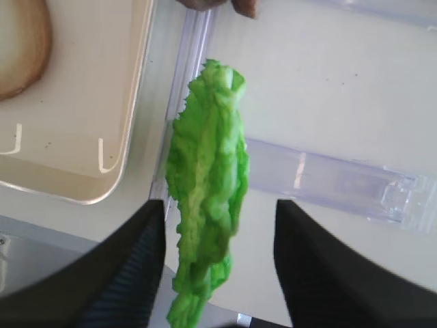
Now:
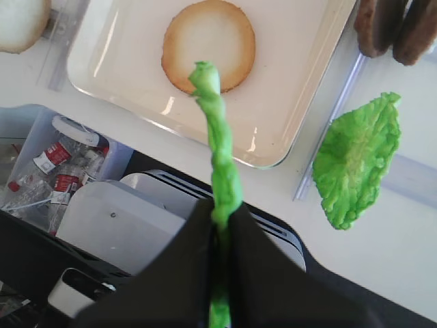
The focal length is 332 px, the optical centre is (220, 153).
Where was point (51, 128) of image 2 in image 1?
out of view
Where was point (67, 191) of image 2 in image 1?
out of view
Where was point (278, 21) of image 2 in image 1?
out of view
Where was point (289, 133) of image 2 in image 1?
[127, 139]
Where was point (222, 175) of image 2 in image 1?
moved
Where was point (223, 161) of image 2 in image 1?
moved
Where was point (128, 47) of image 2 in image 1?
out of view
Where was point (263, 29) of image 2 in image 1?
out of view
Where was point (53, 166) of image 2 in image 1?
out of view
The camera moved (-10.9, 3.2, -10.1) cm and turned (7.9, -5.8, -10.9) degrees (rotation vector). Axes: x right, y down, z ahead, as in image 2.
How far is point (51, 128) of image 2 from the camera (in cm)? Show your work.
Same point in image 1: out of view, so can't triangulate
Estimated depth: about 117.2 cm
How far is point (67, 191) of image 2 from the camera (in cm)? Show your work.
Same point in image 1: out of view, so can't triangulate
Estimated depth: about 113.2 cm
